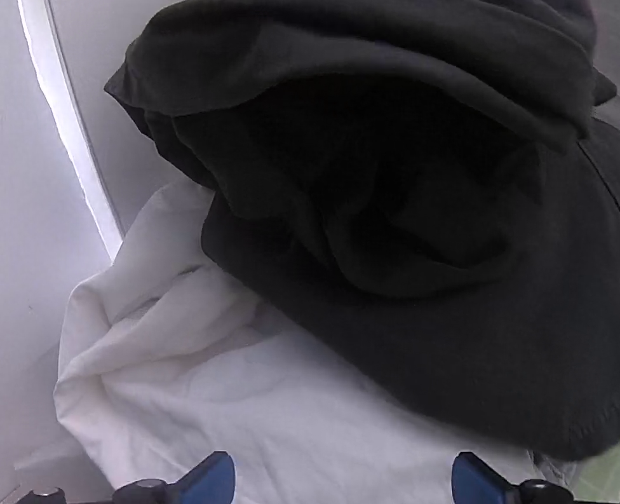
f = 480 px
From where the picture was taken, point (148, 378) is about twenty-four centimetres away.
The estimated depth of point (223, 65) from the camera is thirteen centimetres.
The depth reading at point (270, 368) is twenty-three centimetres.
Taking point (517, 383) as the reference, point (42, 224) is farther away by fourteen centimetres.
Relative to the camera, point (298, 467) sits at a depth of twenty centimetres.
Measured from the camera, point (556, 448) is eighteen centimetres away.
